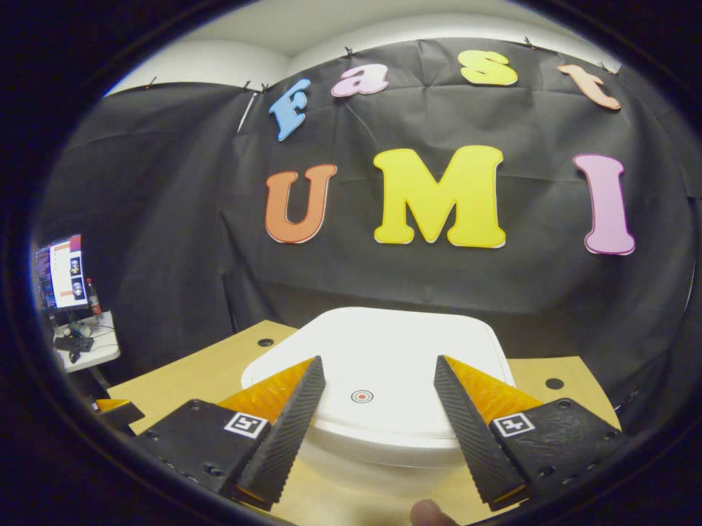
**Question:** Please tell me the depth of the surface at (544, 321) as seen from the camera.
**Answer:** 428 millimeters.

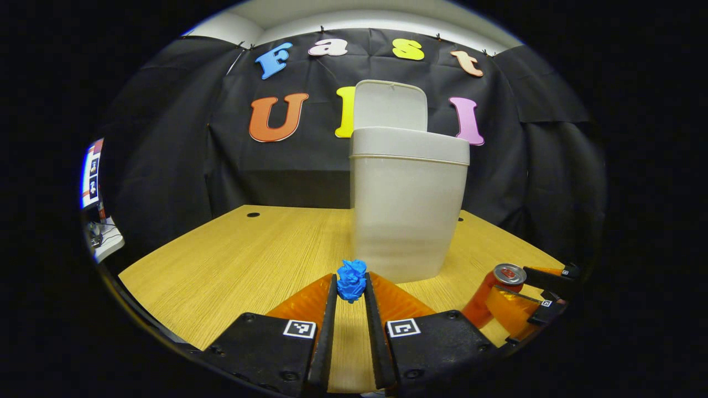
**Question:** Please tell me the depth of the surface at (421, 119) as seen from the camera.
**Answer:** 362 millimeters.

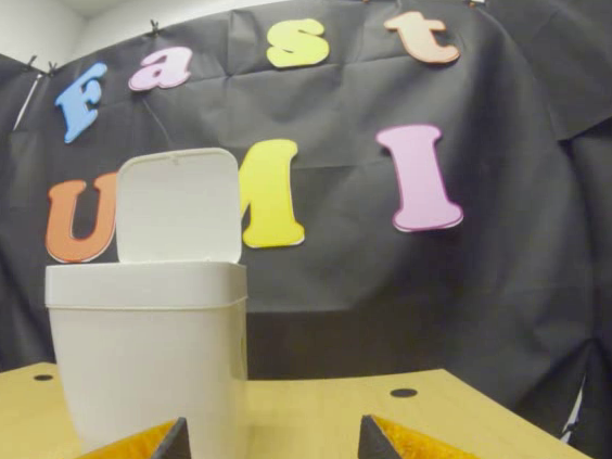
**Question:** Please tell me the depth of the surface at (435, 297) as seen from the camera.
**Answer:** 737 millimeters.

